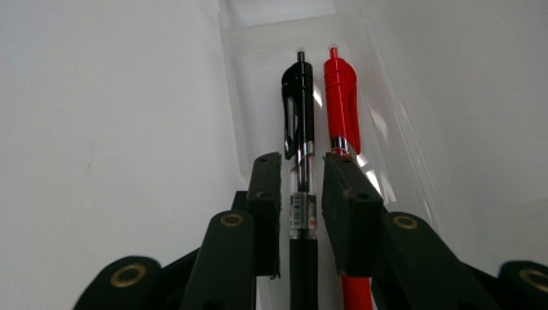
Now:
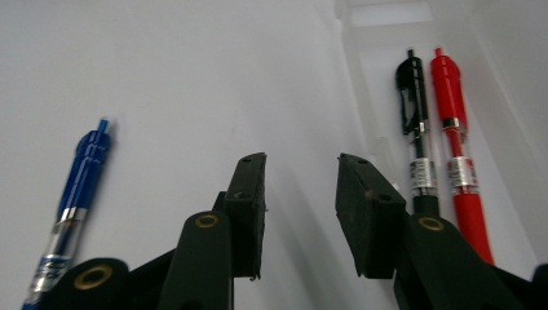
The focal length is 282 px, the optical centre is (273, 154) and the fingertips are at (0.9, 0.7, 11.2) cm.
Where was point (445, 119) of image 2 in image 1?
[333, 138]
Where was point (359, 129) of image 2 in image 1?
[235, 156]
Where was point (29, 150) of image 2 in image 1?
out of view
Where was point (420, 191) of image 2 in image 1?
[296, 234]
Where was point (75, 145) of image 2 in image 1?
out of view
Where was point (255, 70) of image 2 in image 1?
[120, 86]
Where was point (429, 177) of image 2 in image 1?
[305, 216]
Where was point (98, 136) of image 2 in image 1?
out of view
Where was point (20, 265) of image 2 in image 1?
out of view
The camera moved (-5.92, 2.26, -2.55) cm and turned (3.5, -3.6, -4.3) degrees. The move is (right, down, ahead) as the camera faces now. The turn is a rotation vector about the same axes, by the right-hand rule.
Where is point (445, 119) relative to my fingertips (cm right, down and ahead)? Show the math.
Same point in image 1: (333, 138)
Lens distortion: small
Corrected for the turn = (333, 138) rotated by (-3.5, 3.6, 4.3) degrees = (352, 160)
Disparity in x = 352 - 445 = -93 px
Pixels from centre = 352 - 273 = 79 px
Depth = (focal length × move right - pixels from centre × move ahead) / disparity = (282 × (-5.92) - 79 × (-2.55)) / (-93) = (-1669.44 - (-201.45)) / (-93) = -1467.99 / (-93) = 15.8 cm
Right of the camera = (x - centre x) × depth / focal length = (445 - 273) × 15.8 / 282 = 9.6 cm
Down from the camera = (y - centre y) × depth / focal length = (119 - 154) × 15.8 / 282 = -2.0 cm
From the fingertips = (right, down, depth) - fingertips = (9.6, -2.0, 15.8) - (0.9, 0.7, 11.2) = (8.7, -2.7, 4.6) cm
If I closed now, would that point be between the fingertips? no
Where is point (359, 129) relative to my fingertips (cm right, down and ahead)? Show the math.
Same point in image 1: (235, 156)
Lens distortion: small
Corrected for the turn = (235, 156) rotated by (-3.5, 3.6, 4.3) degrees = (252, 171)
Disparity in x = 252 - 359 = -107 px
Pixels from centre = 252 - 273 = -21 px
Depth = (focal length × move right - pixels from centre × move ahead) / disparity = (282 × (-5.92) - (-21) × (-2.55)) / (-107) = (-1669.44 - 53.55) / (-107) = -1722.99 / (-107) = 16.1 cm
Right of the camera = (x - centre x) × depth / focal length = (359 - 273) × 16.1 / 282 = 4.9 cm
Down from the camera = (y - centre y) × depth / focal length = (129 - 154) × 16.1 / 282 = -1.4 cm
From the fingertips = (right, down, depth) - fingertips = (4.9, -1.4, 16.1) - (0.9, 0.7, 11.2) = (4.0, -2.1, 4.9) cm
If I closed now, would that point be between the fingertips? no
